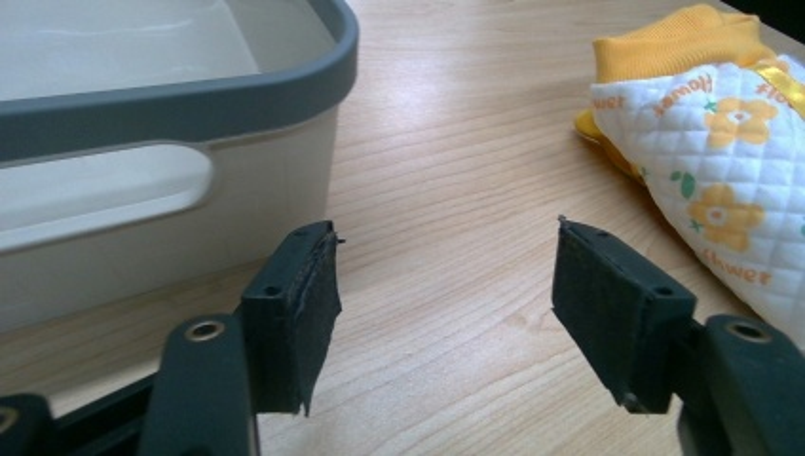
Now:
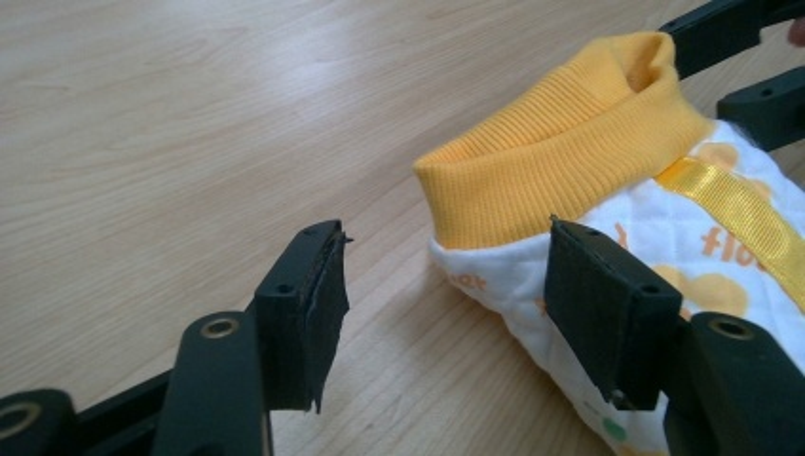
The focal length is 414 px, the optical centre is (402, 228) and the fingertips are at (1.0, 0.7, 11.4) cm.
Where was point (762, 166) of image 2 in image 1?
[804, 74]
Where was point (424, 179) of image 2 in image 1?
[599, 46]
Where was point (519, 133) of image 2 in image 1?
[654, 33]
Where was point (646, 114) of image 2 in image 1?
[733, 33]
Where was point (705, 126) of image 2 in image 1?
[770, 49]
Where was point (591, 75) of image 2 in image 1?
[704, 14]
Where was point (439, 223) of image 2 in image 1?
[601, 71]
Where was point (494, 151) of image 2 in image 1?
[643, 39]
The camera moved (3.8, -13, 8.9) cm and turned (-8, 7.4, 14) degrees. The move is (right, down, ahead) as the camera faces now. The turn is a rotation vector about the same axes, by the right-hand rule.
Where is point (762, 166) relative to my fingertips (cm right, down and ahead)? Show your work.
In image 1: (804, 74)
Lens distortion: small
Without the rotation = (804, 74) rotated by (8, -7.4, -14) degrees = (684, -61)
Shift in y = -61 − 166 = -227 px
Pixels from centre = -61 − 228 = -289 px
Depth = (focal length × move down − pixels from centre × move ahead) ÷ shift = (414 × (-13) − (-289) × 8.9) ÷ (-227) = (-5382 − (-2572.1)) ÷ (-227) = -2809.9 ÷ (-227) = 12.4 cm
Right of the camera = (x − centre x) × depth ÷ focal length = (762 − 402) × 12.4 ÷ 414 = 10.8 cm
Down from the camera = (y − centre y) × depth ÷ focal length = (166 − 228) × 12.4 ÷ 414 = -1.9 cm
From the fingertips = (right, down, depth) − fingertips = (10.8, -1.9, 12.4) − (1.0, 0.7, 11.4) = (9.8, -2.6, 1.0) cm
Would the fingertips close on that exact spot? no
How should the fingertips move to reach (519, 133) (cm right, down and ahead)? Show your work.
In image 1: (654, 33)
Lens distortion: small
Without the rotation = (654, 33) rotated by (8, -7.4, -14) degrees = (543, -80)
Shift in y = -80 − 133 = -213 px
Pixels from centre = -80 − 228 = -308 px
Depth = (focal length × move down − pixels from centre × move ahead) ÷ shift = (414 × (-13) − (-308) × 8.9) ÷ (-213) = (-5382 − (-2741.2)) ÷ (-213) = -2640.8 ÷ (-213) = 12.4 cm
Right of the camera = (x − centre x) × depth ÷ focal length = (519 − 402) × 12.4 ÷ 414 = 3.5 cm
Down from the camera = (y − centre y) × depth ÷ focal length = (133 − 228) × 12.4 ÷ 414 = -2.8 cm
From the fingertips = (right, down, depth) − fingertips = (3.5, -2.8, 12.4) − (1.0, 0.7, 11.4) = (2.5, -3.5, 1.0) cm
Would the fingertips close on that exact spot? no
